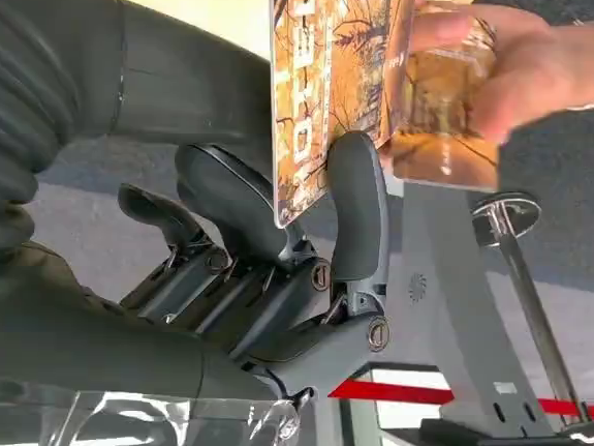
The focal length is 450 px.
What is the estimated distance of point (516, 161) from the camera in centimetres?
164.3

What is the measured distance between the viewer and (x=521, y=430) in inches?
38.73

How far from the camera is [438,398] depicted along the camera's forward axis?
1.15 m

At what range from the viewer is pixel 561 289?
8.423ft

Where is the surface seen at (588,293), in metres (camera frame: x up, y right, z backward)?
(-0.448, 1.859, -2.648)

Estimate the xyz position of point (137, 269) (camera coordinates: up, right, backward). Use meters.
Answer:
(-0.217, -0.726, -2.144)

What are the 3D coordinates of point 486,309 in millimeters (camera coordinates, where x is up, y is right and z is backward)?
(-246, 536, -1210)

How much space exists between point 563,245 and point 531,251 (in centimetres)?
16.3

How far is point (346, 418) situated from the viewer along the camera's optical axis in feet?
11.50

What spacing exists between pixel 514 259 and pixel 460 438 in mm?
994

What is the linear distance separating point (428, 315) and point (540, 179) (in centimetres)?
88.8

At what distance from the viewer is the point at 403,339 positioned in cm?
306.7

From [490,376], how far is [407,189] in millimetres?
666

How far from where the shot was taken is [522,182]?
5.710 ft

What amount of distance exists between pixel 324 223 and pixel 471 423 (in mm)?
1042

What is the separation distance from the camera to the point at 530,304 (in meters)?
1.64

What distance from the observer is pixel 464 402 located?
1.06 metres
